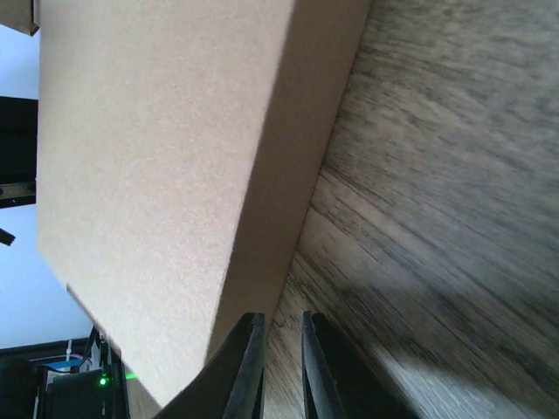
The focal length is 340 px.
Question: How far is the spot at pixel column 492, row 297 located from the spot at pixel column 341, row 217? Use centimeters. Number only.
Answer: 4.2

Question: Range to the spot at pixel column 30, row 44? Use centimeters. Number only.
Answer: 45.7

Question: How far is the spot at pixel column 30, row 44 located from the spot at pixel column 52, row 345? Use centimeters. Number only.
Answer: 56.6

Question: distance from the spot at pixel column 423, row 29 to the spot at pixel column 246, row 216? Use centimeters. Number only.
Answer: 6.2

